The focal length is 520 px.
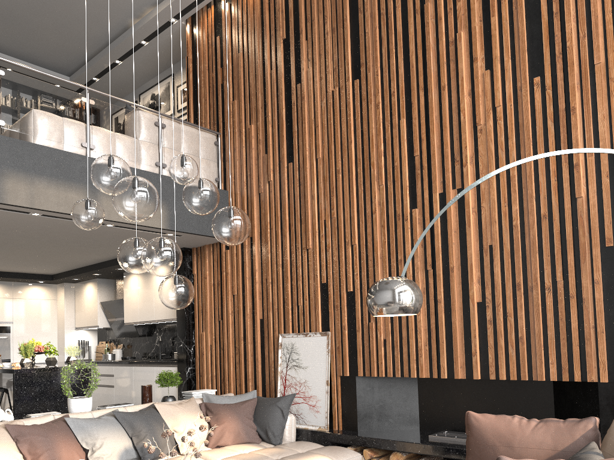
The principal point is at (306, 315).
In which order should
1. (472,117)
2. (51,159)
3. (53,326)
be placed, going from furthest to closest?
1. (53,326)
2. (51,159)
3. (472,117)

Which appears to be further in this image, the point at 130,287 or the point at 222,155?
the point at 130,287

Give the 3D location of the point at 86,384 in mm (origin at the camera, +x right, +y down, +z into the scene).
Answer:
(-2777, 877, 6614)

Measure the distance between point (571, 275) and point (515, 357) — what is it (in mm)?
747

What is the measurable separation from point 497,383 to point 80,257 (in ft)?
19.0

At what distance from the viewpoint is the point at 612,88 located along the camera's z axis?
3684mm

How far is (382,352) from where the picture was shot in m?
4.92

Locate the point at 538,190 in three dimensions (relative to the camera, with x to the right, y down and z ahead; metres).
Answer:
(1.77, -0.96, 4.03)

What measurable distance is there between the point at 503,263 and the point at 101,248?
4.99m

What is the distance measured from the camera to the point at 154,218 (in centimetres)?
567

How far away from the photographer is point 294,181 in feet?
18.9

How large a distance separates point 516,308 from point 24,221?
4665mm

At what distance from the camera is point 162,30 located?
288 inches

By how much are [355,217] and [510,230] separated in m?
1.54

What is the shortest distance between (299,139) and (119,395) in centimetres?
476

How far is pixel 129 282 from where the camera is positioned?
26.8 feet

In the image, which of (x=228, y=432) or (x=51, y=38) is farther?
(x=51, y=38)

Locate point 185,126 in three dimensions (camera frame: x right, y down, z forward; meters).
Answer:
(-1.43, -2.22, 6.18)

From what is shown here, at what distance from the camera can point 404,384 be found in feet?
17.0

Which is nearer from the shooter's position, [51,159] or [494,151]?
[494,151]

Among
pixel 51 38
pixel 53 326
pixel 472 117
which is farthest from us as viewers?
pixel 53 326

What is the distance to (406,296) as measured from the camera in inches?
112

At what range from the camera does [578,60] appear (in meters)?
3.84
